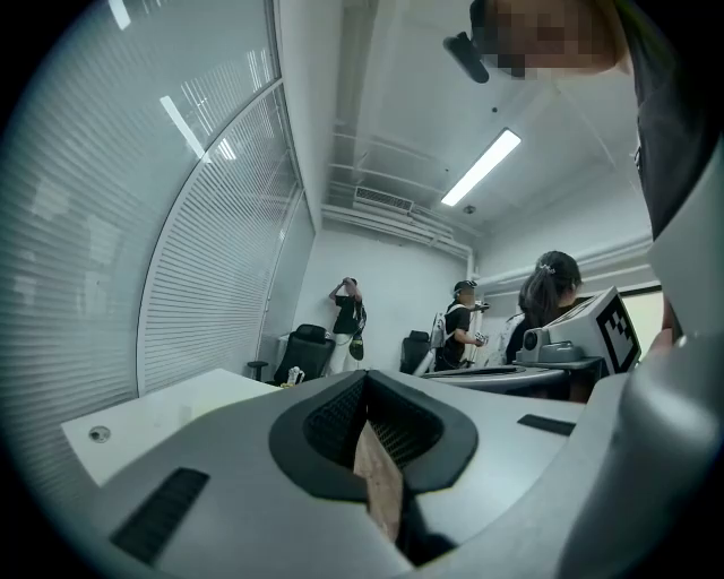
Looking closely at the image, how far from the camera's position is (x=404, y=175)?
230.1 cm

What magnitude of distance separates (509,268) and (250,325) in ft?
11.241

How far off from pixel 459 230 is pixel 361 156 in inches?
90.91

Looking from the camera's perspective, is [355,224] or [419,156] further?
[355,224]

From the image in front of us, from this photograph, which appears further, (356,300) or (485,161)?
(356,300)

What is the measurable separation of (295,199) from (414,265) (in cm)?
231.3

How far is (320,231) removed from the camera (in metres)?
2.833

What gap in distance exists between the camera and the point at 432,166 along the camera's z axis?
1997 mm

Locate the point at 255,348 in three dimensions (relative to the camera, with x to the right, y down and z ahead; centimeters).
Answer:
(-92.2, 53.7, 127.5)

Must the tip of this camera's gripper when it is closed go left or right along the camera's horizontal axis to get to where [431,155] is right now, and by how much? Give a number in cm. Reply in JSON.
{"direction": "right", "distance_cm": 90.4}

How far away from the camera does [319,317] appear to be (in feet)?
8.402

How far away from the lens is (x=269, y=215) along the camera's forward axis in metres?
1.114

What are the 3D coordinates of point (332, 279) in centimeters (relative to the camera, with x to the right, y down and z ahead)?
(-49.0, -10.9, 271.3)

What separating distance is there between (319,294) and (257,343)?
4.564 ft

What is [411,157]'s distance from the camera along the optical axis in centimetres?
194.9

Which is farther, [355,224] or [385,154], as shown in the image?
[355,224]

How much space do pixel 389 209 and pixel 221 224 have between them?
232.4 centimetres

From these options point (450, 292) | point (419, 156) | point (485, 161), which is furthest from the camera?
point (450, 292)

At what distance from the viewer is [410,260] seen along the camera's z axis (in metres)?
3.081

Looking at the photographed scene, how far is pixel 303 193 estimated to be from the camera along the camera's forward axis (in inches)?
64.29

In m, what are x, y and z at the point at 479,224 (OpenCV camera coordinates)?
(2.237, -1.195, 2.787)

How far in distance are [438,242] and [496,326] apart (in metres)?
1.750

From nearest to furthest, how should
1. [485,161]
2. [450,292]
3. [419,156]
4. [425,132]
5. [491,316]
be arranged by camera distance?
1. [485,161]
2. [425,132]
3. [419,156]
4. [491,316]
5. [450,292]

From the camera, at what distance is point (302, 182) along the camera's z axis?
1.489 metres

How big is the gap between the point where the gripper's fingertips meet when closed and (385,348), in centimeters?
281.2

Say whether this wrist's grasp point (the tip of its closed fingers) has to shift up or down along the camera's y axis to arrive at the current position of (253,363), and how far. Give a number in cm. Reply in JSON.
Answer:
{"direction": "down", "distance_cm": 56.2}

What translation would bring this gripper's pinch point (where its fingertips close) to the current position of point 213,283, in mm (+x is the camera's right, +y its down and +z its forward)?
(-751, -70, 579)
